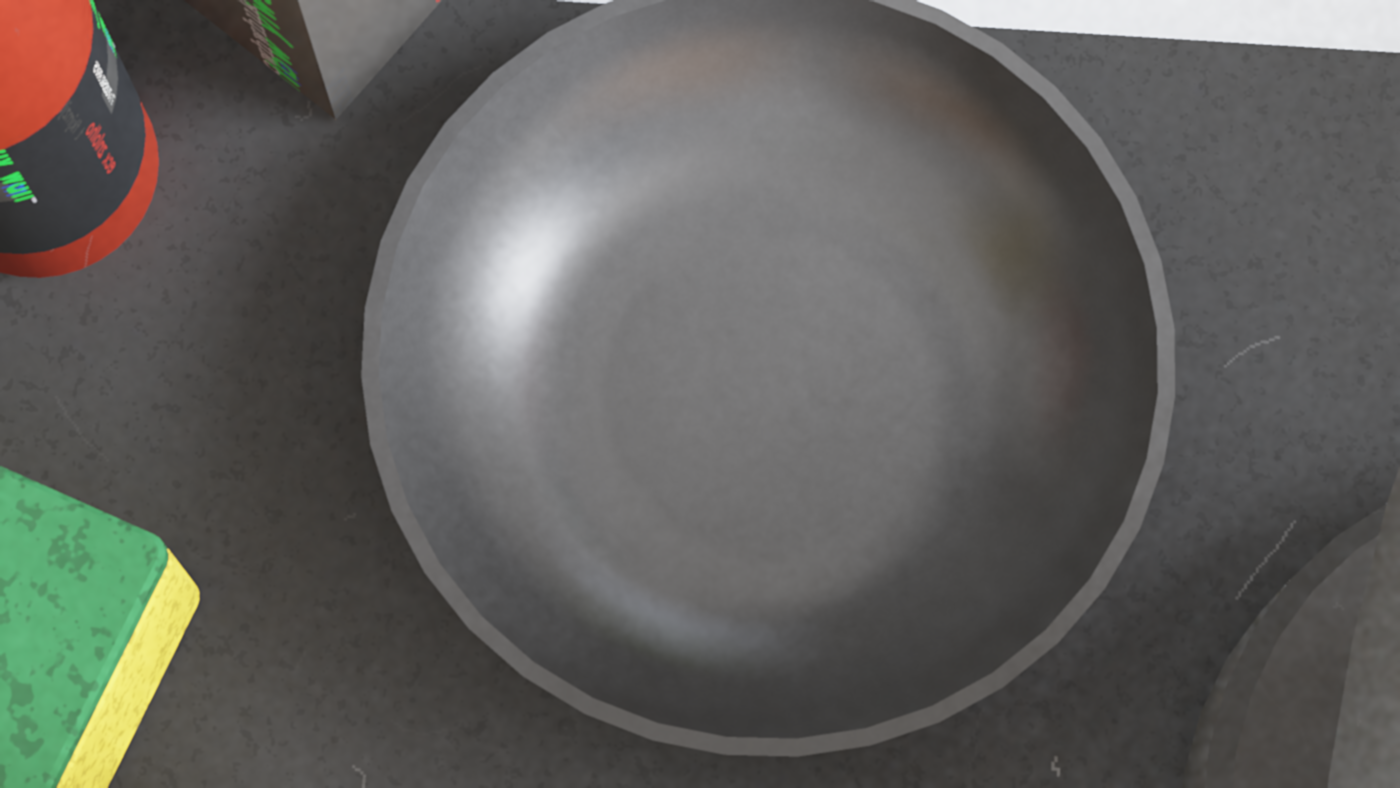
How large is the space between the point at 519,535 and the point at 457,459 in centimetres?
1.7

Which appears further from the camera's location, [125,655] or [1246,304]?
[1246,304]

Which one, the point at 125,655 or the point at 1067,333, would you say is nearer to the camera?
the point at 125,655

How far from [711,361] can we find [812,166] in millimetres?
41

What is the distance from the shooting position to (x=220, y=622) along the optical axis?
22.48 inches

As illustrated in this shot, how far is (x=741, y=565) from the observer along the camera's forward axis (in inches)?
22.44

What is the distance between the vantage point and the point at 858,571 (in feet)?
1.87

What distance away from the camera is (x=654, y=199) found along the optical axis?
23.06 inches

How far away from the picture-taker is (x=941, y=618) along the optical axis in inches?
22.02

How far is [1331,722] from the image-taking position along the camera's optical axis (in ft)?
1.75

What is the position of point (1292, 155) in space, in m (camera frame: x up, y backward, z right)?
(0.044, -0.594, 0.110)

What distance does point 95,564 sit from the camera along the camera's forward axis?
1.745 feet

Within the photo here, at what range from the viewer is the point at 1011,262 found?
0.58m

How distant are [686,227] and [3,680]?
149 millimetres

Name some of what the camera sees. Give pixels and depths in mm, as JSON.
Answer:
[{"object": "bowl", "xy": [768, 368], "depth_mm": 579}]

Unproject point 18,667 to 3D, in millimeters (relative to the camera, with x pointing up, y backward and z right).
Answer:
(-45, -527, -113)

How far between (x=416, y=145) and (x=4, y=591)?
0.391 ft
